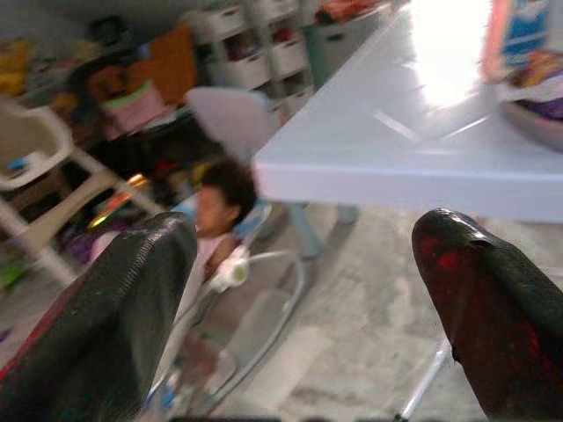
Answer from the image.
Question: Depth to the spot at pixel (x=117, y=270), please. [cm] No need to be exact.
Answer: 7 cm

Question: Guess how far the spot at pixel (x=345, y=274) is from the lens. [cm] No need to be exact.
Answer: 118 cm

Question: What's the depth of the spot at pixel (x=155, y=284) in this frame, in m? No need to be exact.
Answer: 0.07 m

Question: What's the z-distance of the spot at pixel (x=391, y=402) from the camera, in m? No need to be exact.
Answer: 0.83 m

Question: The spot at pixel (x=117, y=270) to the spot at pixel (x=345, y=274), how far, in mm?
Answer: 1156 mm

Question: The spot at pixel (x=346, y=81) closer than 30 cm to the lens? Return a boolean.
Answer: false

